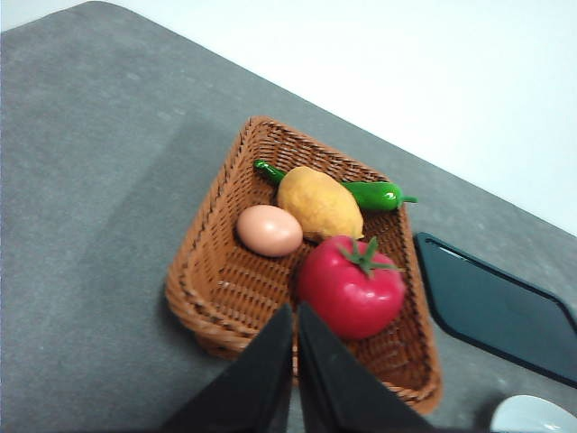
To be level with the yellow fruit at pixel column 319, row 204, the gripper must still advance 25 cm.
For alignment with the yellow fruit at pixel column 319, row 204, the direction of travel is right.
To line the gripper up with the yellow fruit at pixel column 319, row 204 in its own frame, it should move 2 cm to the right and 5 cm down.
